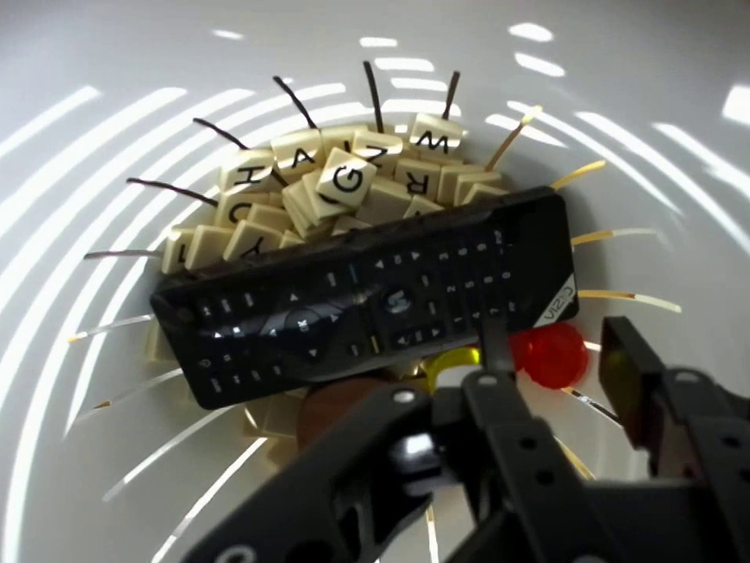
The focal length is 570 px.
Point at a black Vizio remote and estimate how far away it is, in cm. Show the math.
Location: (373, 297)
Edges: (170, 346), (572, 251)
Size in the image = sqrt((572 - 170)**2 + (346 - 251)**2) = 413 px
Physical size ~ 15.8 cm
Distance = focal length * physical size / size in the image = 570 * 15.8 / 413 = 21.8 cm
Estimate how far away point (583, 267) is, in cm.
23.5
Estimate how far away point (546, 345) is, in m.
0.252
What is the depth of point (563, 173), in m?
0.219
